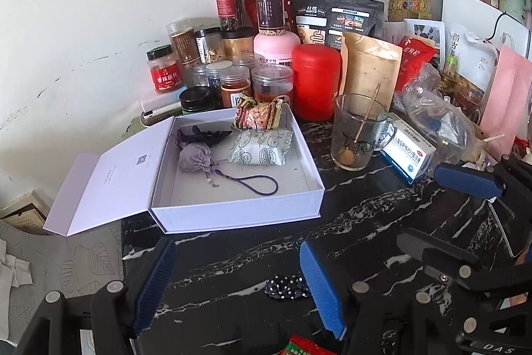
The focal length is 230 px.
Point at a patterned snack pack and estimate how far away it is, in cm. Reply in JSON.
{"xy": [261, 151], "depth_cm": 36.6}
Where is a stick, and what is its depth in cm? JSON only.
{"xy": [372, 102], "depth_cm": 32.2}
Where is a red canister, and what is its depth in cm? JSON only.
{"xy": [315, 80], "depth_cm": 40.4}
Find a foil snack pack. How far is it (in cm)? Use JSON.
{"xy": [259, 116], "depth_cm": 37.9}
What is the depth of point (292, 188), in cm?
35.1
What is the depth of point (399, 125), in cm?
33.3
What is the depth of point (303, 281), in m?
0.23
